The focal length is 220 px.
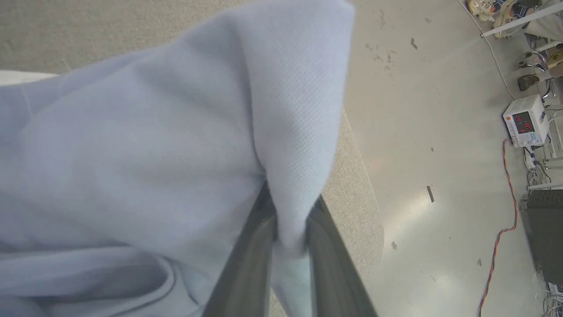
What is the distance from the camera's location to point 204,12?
0.19 meters

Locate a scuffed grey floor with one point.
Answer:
[422,132]

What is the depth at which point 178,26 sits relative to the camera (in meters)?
0.17

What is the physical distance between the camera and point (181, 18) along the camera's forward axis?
17.8 cm

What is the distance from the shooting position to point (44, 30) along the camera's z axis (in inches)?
5.11

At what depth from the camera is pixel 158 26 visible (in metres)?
0.17
